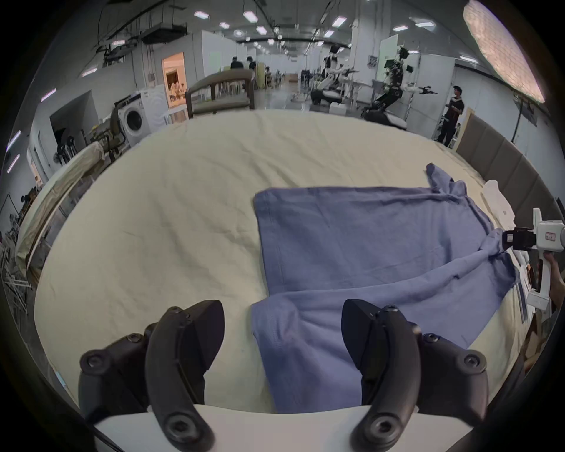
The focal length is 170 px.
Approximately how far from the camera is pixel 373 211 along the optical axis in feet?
0.823

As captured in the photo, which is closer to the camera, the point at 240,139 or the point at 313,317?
the point at 313,317

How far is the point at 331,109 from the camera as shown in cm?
261.7

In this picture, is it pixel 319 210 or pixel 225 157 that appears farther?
pixel 225 157

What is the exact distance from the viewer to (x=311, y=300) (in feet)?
0.535

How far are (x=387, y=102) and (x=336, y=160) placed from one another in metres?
2.576

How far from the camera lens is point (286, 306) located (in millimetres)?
158

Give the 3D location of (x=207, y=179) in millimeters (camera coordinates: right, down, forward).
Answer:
(-148, -93, 300)

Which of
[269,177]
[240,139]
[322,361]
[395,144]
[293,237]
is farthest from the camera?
[395,144]

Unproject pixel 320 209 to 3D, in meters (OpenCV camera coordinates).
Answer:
(0.056, -0.025, 0.247)

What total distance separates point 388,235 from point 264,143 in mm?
362

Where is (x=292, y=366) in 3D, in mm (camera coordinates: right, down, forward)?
(9, 132, 120)

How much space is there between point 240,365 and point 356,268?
0.551 ft

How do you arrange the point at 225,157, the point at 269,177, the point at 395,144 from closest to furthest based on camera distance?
the point at 269,177, the point at 225,157, the point at 395,144

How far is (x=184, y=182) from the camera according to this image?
11.78 inches

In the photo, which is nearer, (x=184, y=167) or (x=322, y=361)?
(x=322, y=361)

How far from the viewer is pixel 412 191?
0.298m

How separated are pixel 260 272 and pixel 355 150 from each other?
40.8 cm

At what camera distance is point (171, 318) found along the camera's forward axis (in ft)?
0.206

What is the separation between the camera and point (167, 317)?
6.3cm

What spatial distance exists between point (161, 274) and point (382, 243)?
1.004ft

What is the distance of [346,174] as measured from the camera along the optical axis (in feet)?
1.041

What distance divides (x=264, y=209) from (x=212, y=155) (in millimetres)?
244
